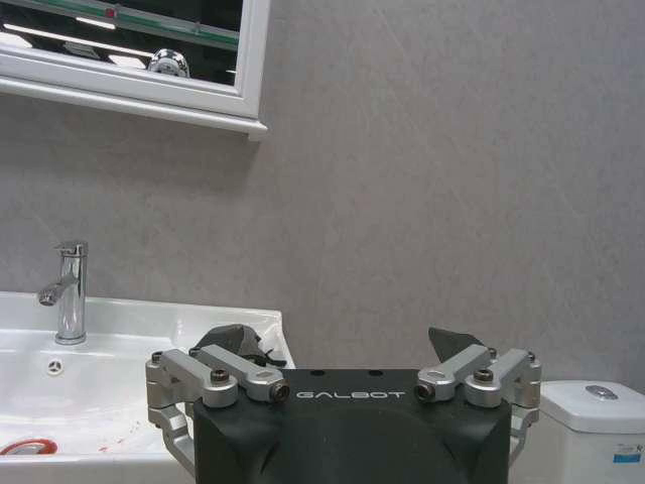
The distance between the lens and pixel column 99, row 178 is 0.761 metres.
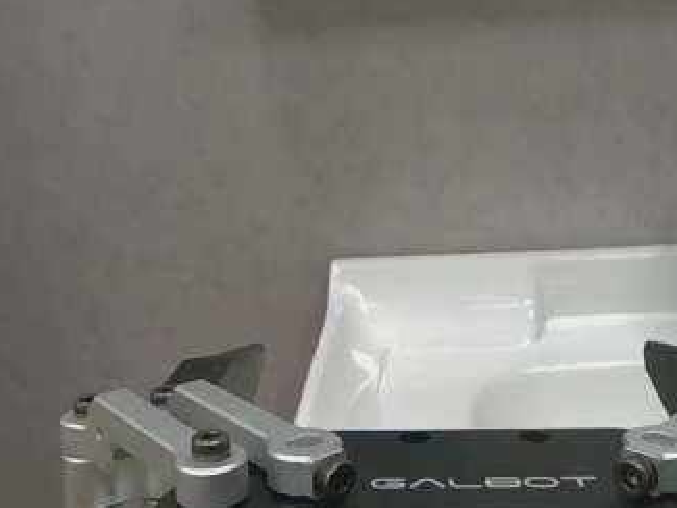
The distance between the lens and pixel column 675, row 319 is 0.810 metres.
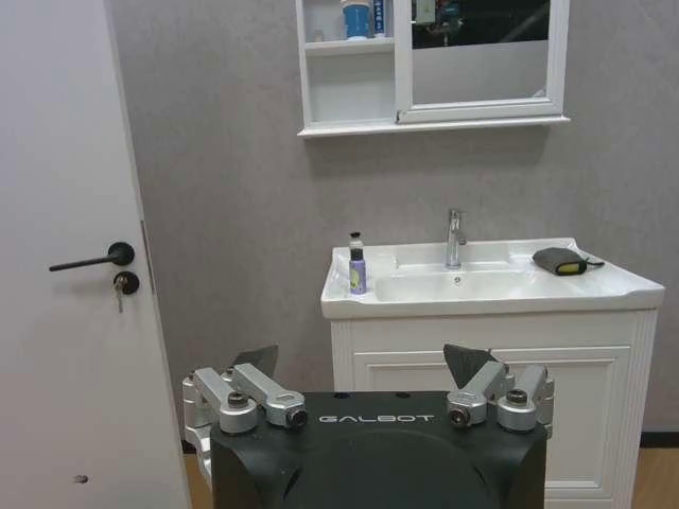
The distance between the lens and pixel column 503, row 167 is 1.315 metres.
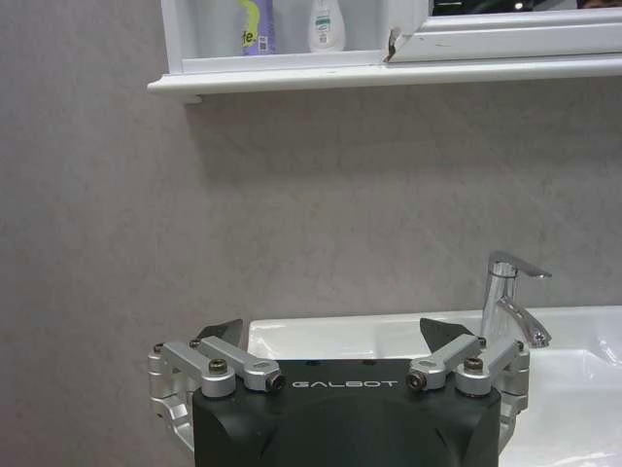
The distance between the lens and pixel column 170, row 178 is 0.603 metres.
